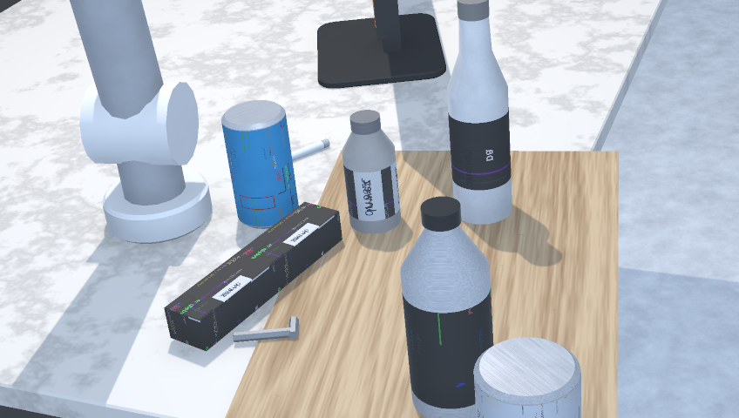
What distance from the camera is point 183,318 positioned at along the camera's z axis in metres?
1.044

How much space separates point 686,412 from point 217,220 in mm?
1210

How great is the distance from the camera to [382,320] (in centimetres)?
106.5

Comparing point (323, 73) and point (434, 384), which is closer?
point (434, 384)

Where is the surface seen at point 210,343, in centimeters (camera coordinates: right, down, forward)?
(-14.3, 12.1, 105.0)

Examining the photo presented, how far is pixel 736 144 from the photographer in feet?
9.837

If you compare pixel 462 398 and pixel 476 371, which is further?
pixel 462 398

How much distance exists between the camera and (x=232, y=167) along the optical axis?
120.6 centimetres

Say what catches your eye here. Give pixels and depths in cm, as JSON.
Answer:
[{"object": "hex key", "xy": [269, 333], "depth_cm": 105.2}, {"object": "monitor", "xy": [379, 60], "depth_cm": 156.8}]

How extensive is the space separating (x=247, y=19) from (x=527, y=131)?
1.916 ft

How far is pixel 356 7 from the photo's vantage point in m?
1.779

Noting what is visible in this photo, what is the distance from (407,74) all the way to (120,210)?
0.463 metres

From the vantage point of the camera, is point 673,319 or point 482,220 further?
point 673,319

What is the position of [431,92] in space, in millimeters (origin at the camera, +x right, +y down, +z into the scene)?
(79, -148, 1488)

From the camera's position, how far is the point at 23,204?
132.9cm

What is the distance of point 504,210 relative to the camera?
1.194 metres

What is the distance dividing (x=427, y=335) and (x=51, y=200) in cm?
60.2

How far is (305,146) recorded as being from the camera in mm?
1389
